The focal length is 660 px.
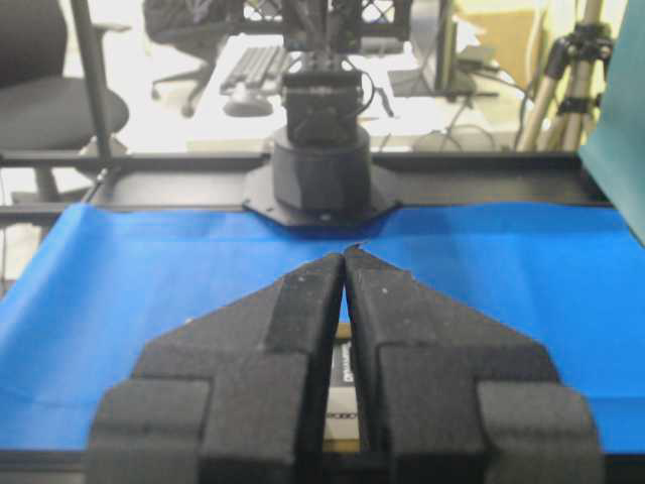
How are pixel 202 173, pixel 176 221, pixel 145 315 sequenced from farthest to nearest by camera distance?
pixel 202 173
pixel 176 221
pixel 145 315

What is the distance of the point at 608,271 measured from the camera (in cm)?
44.7

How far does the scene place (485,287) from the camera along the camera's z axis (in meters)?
0.428

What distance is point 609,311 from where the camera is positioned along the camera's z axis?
0.408m

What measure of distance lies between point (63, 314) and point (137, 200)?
6.78 inches

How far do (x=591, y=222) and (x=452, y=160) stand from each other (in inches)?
5.93

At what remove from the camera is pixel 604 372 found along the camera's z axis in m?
0.360

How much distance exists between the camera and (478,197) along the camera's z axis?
56.1cm

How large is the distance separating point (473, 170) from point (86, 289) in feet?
1.163

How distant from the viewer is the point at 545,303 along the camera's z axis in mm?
414

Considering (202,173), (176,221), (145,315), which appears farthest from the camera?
(202,173)

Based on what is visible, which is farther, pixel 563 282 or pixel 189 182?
pixel 189 182

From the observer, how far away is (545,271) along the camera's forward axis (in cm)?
44.5

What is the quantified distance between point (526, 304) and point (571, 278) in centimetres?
4.9

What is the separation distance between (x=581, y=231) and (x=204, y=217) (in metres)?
0.294

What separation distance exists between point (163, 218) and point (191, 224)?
1.05 inches

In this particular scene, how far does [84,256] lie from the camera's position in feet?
1.574

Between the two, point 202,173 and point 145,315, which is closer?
point 145,315

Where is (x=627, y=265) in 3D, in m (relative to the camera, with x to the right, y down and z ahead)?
(0.213, 0.009, 0.454)

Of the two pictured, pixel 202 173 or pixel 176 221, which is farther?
pixel 202 173

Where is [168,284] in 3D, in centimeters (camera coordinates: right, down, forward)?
(-10.4, 2.3, 45.1)

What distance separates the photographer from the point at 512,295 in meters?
0.420

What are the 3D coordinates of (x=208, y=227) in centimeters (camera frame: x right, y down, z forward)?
(-8.9, -2.0, 52.0)
